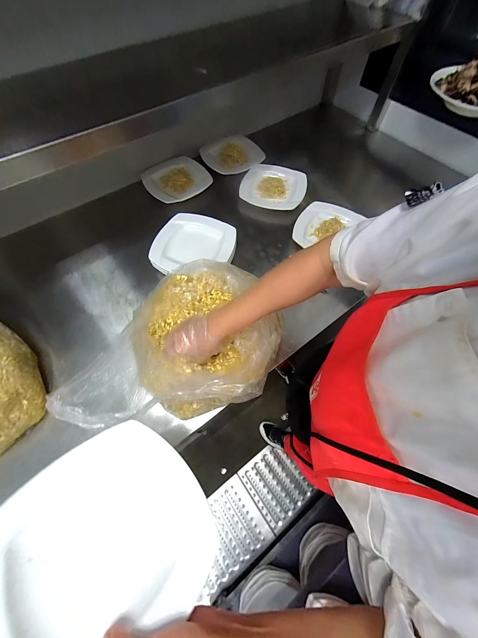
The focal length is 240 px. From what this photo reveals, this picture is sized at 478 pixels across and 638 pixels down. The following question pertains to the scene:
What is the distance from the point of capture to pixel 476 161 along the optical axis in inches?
33.33

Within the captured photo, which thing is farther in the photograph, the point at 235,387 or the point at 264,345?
the point at 264,345

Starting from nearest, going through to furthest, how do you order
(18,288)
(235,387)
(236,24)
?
1. (235,387)
2. (236,24)
3. (18,288)

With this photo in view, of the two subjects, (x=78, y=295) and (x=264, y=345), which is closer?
(x=264, y=345)

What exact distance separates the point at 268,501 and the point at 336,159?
4.603 ft

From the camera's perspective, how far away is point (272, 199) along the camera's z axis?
2.399ft

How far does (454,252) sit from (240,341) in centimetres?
30.9

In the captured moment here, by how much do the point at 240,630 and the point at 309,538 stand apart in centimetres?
77.1

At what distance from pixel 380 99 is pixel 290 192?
0.438 metres

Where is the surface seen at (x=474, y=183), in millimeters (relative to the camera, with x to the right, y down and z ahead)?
(186, -107, 188)

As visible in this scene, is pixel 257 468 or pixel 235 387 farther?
pixel 257 468

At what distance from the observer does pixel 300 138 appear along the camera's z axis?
861 mm

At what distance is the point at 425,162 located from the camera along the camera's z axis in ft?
2.872

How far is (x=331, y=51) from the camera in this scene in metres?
0.529

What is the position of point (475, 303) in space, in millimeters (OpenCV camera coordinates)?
(169, -11, 169)

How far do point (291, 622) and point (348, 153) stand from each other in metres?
1.168

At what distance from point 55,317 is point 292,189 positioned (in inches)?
29.58

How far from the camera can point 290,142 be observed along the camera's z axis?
2.834 feet

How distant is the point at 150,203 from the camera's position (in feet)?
2.466

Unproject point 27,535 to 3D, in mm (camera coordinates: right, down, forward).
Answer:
(-220, 225, 247)

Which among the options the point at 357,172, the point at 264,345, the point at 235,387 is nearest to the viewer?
the point at 235,387

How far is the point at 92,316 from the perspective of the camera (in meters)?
0.585

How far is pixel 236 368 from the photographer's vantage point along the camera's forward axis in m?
0.442
